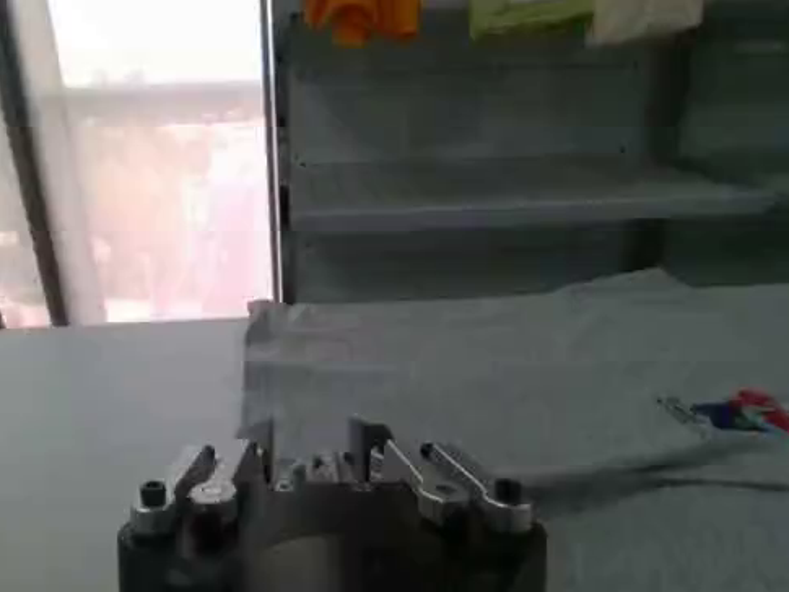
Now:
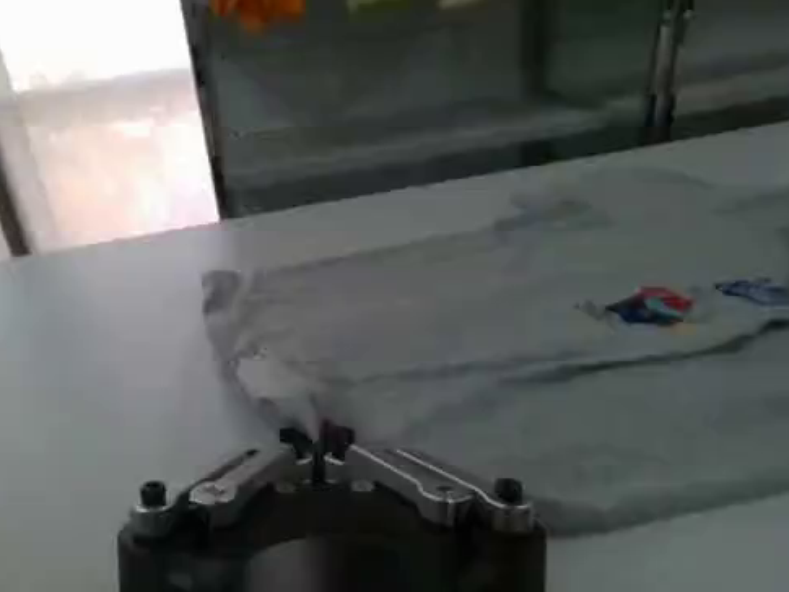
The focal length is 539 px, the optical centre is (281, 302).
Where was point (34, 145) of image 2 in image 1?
[79, 150]
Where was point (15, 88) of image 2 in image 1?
[66, 82]
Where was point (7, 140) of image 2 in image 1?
[50, 139]
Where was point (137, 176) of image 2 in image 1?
[186, 195]
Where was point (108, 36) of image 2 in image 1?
[175, 38]
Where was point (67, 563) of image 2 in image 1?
out of view
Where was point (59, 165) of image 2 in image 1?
[103, 172]
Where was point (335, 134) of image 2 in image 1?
[423, 179]
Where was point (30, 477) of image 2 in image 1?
out of view
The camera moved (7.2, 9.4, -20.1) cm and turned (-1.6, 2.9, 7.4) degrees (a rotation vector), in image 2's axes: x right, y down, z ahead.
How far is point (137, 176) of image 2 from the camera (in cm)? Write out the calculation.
In image 1: (186, 195)
Lens distortion: small
With the camera's turn undone = (186, 195) rotated by (1.6, -2.9, -7.4) degrees = (143, 193)
Parallax in y = 193 - 176 = 17 px
Pixels from centre = 193 - 302 = -109 px
Depth = (focal length * move down - pixels from centre * move ahead) / parallax = (539 * 9.4 - (-109) * (-20.1)) / 17 = (5066.6 - 2190.9) / 17 = 2875.7 / 17 = 169.2 cm
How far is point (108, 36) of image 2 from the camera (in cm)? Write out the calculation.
In image 1: (175, 38)
Lens distortion: small
With the camera's turn undone = (175, 38) rotated by (1.6, -2.9, -7.4) degrees = (110, 34)
Parallax in x = 110 - 108 = 2 px, too small to triangulate
Depth by eye: about 153.2 cm
